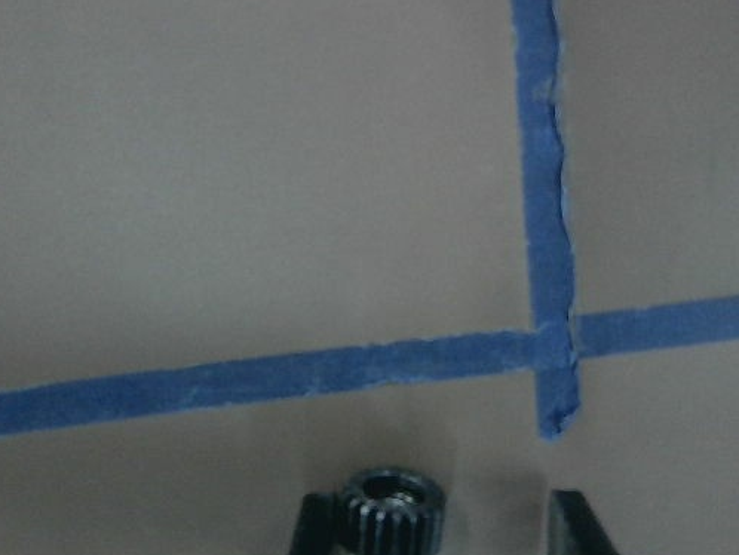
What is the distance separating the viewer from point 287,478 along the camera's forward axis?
0.151m

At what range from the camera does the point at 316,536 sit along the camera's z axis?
13.4 centimetres

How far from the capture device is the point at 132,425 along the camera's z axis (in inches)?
5.82

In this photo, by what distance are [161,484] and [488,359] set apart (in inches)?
3.00

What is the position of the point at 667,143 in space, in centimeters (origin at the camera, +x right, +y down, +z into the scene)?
(6.1, -2.8, 13.9)

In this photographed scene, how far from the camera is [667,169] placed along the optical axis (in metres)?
0.140

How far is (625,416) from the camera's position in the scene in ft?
0.495

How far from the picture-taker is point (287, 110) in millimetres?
136

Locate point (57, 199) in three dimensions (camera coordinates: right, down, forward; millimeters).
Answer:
(-62, -15, 138)

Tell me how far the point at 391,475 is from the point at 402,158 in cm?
6.8

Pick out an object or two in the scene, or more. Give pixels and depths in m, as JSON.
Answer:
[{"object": "bearing gear", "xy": [392, 517], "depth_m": 0.140}]

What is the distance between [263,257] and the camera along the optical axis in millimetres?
141

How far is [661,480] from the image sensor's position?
0.506 feet

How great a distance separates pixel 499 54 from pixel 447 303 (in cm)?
5.1

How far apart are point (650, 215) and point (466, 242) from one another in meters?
0.039
